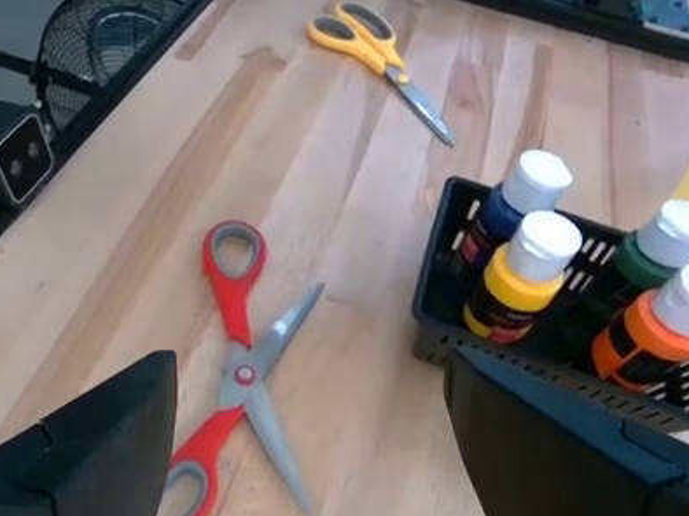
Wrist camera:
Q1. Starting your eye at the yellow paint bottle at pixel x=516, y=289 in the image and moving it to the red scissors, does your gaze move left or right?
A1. left

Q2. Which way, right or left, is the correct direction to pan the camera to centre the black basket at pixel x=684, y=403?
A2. right

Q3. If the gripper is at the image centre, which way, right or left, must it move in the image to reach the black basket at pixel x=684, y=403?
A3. right

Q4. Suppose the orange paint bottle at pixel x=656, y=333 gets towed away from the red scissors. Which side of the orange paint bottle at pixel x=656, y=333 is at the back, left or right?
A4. left

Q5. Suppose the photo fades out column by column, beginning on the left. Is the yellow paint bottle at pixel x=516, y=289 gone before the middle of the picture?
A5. no

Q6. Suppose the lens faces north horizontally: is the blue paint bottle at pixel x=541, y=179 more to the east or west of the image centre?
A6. east

